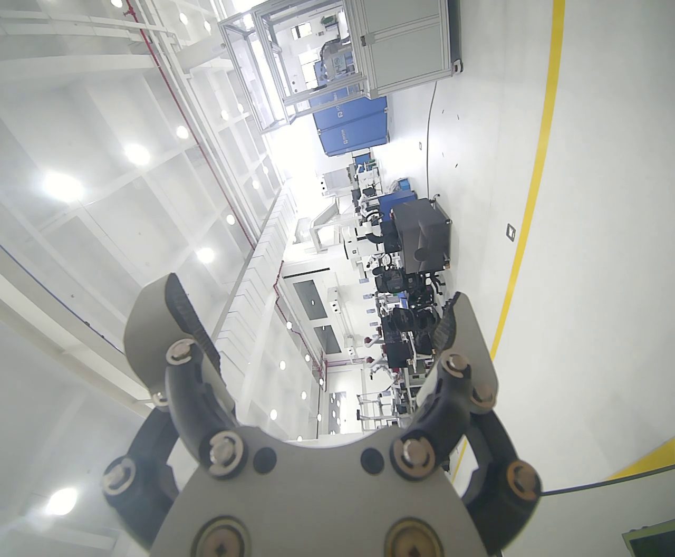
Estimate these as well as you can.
**Question:** Pixel (527, 71) is it farther from camera than pixel (467, 191)?
A: Yes
B: No
**Answer:** B

**Question:** Which of the two, pixel (535, 135) or pixel (514, 324), is further from the camera?
A: pixel (514, 324)
B: pixel (535, 135)
**Answer:** A

**Question:** Which is further off, pixel (66, 119) or pixel (516, 49)?
A: pixel (516, 49)
B: pixel (66, 119)
**Answer:** B

**Question:** How far is pixel (251, 250) from where the picture was taken?
A: 6.27 meters
B: 9.36 meters
**Answer:** A

**Question:** Between pixel (527, 71) and pixel (66, 119), what's the distance?
A: 10.70 meters
B: 2.30 meters
C: 4.96 meters
**Answer:** C

